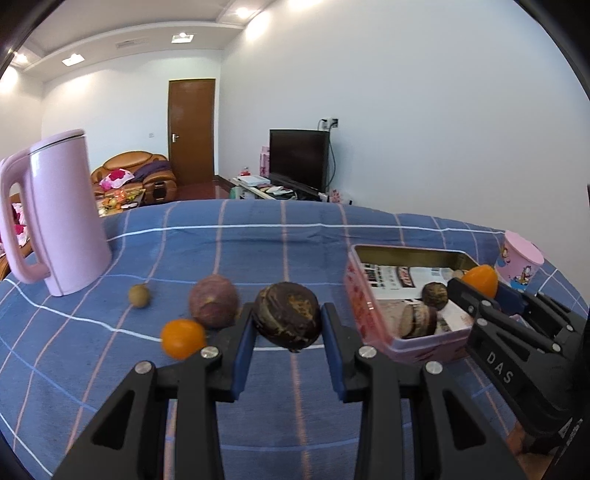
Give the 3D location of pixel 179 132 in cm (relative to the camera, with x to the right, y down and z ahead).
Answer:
(-196.7, -216.0, 330.1)

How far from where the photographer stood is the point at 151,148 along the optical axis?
3140 millimetres

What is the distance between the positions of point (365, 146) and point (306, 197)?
56.6 centimetres

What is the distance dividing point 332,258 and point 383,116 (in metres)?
1.27

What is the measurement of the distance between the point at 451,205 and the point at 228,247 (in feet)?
3.69

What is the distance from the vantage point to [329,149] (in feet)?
5.05

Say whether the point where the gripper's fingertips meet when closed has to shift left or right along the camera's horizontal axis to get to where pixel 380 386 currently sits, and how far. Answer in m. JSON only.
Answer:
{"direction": "right", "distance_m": 0.028}

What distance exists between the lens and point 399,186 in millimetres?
1166

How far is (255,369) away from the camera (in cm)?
16.6

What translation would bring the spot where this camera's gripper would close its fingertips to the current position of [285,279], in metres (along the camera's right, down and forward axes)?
(-0.003, -0.002, 0.146)

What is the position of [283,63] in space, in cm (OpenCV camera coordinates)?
(-5.6, -192.1, 170.5)

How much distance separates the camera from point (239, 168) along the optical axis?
10.147 feet

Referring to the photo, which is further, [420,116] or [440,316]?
[420,116]

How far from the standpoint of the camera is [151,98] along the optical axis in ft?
8.85

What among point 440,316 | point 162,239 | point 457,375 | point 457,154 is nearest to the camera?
point 457,375

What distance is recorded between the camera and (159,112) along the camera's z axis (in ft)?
9.55

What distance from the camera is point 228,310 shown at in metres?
0.19

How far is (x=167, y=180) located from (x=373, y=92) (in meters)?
2.73

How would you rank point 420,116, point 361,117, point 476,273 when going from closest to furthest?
point 476,273 → point 420,116 → point 361,117

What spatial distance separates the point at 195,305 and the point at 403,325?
196mm

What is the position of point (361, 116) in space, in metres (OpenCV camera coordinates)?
(0.483, -0.898, 1.237)

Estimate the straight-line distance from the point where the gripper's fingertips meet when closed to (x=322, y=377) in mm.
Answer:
78

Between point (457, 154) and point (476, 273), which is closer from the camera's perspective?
point (476, 273)

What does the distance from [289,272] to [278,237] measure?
0.05 m

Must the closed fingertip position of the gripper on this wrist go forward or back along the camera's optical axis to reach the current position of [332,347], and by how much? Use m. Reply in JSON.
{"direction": "back", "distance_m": 0.048}

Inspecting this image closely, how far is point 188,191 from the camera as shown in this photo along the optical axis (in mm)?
3438
